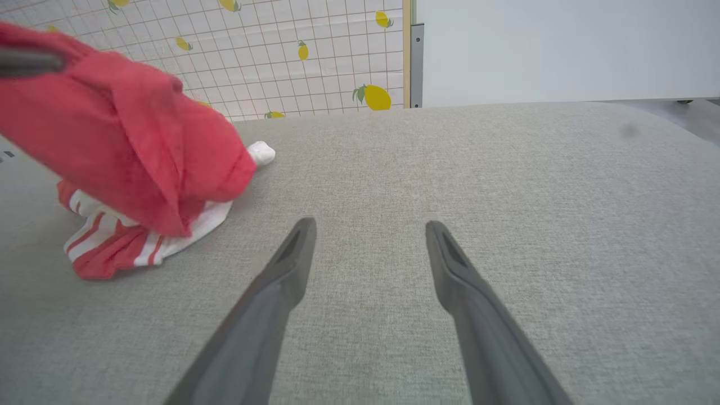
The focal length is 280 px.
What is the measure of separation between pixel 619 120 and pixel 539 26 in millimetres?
770

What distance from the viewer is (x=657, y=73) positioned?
927 mm

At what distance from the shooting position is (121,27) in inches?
31.02

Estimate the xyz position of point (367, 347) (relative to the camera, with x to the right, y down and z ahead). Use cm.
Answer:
(0.3, 7.8, 14.7)

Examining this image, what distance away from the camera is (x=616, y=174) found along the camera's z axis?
23.7 cm

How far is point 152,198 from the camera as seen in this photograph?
7.19 inches

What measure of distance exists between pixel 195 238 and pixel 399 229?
15.5cm

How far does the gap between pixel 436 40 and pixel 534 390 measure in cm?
106.3

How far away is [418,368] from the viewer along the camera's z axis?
0.450ft

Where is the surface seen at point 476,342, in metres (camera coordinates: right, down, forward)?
(0.027, 0.034, 0.065)

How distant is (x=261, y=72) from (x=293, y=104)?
0.131 meters

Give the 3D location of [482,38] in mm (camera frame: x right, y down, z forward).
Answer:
(398, -535, 909)

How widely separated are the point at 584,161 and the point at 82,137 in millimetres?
378

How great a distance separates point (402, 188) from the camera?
0.238 meters

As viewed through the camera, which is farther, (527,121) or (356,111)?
(356,111)

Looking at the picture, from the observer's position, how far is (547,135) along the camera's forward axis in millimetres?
296

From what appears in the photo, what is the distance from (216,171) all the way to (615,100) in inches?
53.46

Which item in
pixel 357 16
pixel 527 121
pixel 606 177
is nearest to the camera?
pixel 606 177

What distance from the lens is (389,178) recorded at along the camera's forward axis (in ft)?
0.825

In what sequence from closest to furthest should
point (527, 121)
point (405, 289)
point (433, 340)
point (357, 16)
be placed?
point (433, 340) < point (405, 289) < point (527, 121) < point (357, 16)

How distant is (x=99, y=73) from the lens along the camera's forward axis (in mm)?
152

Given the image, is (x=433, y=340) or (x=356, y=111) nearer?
(x=433, y=340)

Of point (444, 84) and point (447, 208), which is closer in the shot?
point (447, 208)
